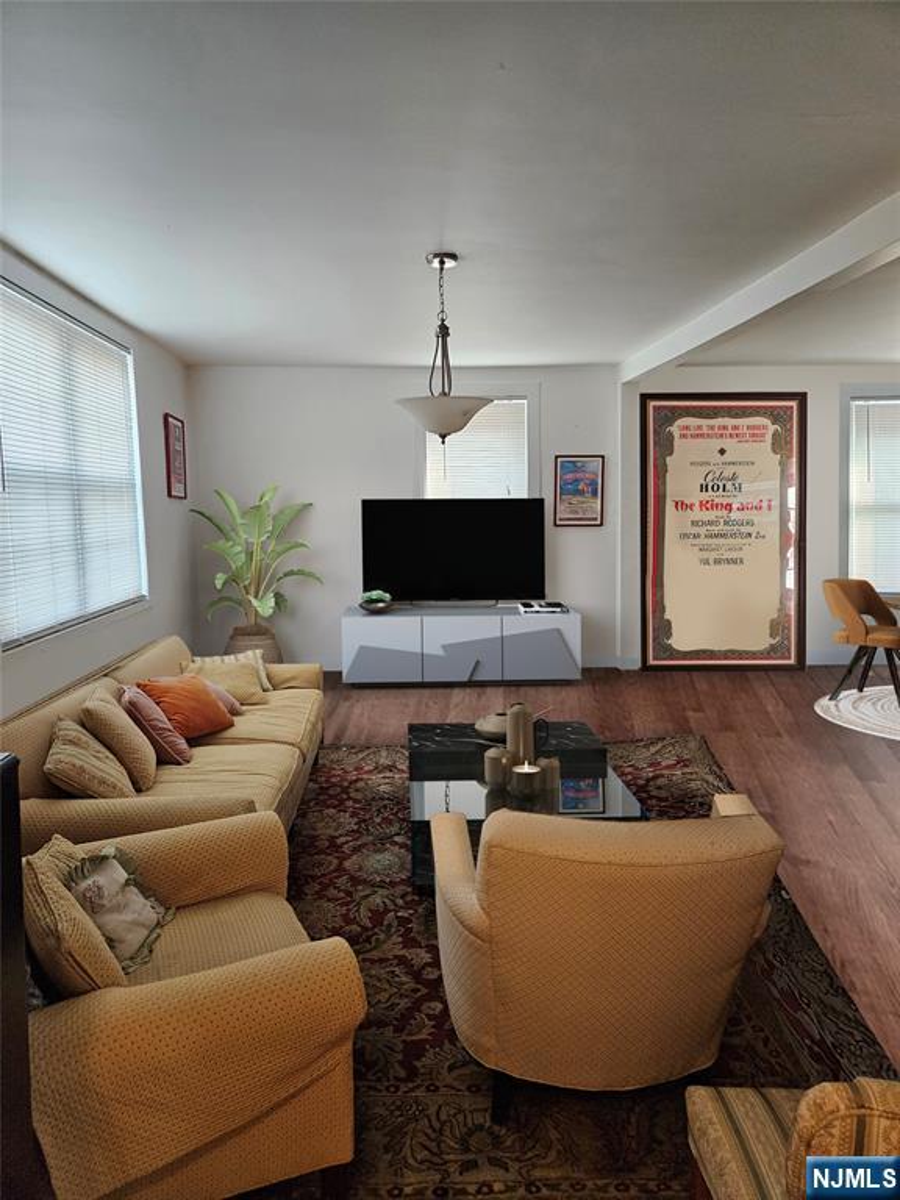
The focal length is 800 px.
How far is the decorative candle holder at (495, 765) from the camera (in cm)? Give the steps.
Edges: (497, 747), (497, 787)
Physical span: about 15.3 cm
Span in pixels = 787 - 747 = 40 px
Depth = focal length * physical span / span in pixels = 800 * 15.3 / 40 = 306.0 cm
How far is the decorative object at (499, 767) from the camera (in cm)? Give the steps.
Edges: (497, 747), (497, 787)
Physical span: about 15.3 cm
Span in pixels = 787 - 747 = 40 px
Depth = focal length * physical span / span in pixels = 800 * 15.3 / 40 = 306.0 cm
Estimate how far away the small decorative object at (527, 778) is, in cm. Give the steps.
Edges: (525, 761), (525, 800)
Physical span: about 14.4 cm
Span in pixels = 800 - 761 = 39 px
Depth = focal length * physical span / span in pixels = 800 * 14.4 / 39 = 295.4 cm
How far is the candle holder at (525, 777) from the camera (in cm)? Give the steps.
Edges: (525, 760), (525, 800)
Physical span: about 14.6 cm
Span in pixels = 800 - 760 = 40 px
Depth = focal length * physical span / span in pixels = 800 * 14.6 / 40 = 292.0 cm
